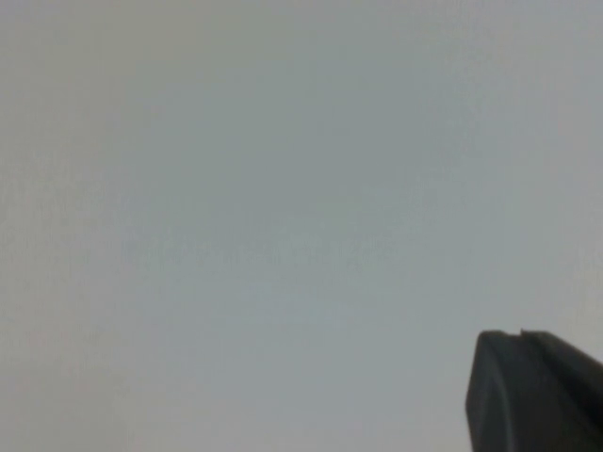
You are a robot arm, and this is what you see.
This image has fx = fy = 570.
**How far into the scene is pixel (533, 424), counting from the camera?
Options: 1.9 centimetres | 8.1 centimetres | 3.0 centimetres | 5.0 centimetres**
8.1 centimetres

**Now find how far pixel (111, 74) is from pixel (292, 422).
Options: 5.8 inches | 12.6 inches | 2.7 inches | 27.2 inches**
12.6 inches

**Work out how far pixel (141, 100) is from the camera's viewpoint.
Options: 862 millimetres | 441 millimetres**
441 millimetres

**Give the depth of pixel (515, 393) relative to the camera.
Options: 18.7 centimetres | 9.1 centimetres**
9.1 centimetres

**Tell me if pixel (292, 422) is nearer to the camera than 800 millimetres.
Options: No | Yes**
Yes

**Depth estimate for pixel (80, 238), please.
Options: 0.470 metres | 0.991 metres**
0.470 metres

